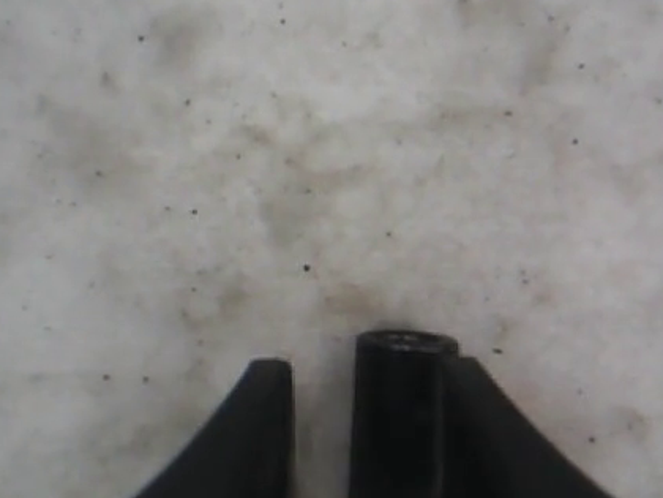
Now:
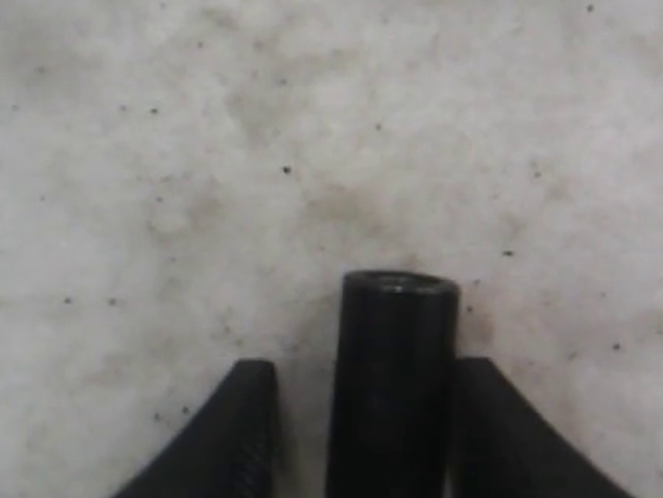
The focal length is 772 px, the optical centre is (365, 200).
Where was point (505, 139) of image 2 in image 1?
[499, 250]
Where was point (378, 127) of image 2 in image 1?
[388, 233]
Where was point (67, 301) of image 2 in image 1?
[105, 377]
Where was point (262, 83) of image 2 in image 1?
[290, 191]
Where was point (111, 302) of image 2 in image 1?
[144, 380]
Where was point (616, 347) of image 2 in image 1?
[591, 439]
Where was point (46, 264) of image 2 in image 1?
[89, 344]
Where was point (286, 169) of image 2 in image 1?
[306, 268]
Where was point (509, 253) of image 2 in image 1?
[498, 351]
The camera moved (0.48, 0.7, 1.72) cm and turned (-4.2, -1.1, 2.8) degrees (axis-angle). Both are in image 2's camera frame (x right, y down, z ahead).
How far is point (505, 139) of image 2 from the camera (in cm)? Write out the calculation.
Same point in image 1: (499, 250)
Lens distortion: small
With the camera's turn undone = (499, 250) rotated by (4.2, 1.1, -2.8) degrees = (515, 186)
Parallax in y = 186 - 139 = 47 px
Pixels from centre = 186 - 200 = -14 px
Depth = (focal length × move down - pixels from centre × move ahead) / parallax = (772 × 0.7 - (-14) × 1.72) / 47 = (540.4 - (-24.08)) / 47 = 564.48 / 47 = 12.0 cm
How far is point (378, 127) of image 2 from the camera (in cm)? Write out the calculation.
Same point in image 1: (388, 233)
Lens distortion: small
With the camera's turn undone = (388, 233) rotated by (4.2, 1.1, -2.8) degrees = (403, 175)
Parallax in y = 175 - 127 = 48 px
Pixels from centre = 175 - 200 = -25 px
Depth = (focal length × move down - pixels from centre × move ahead) / parallax = (772 × 0.7 - (-25) × 1.72) / 48 = (540.4 - (-43)) / 48 = 583.4 / 48 = 12.2 cm
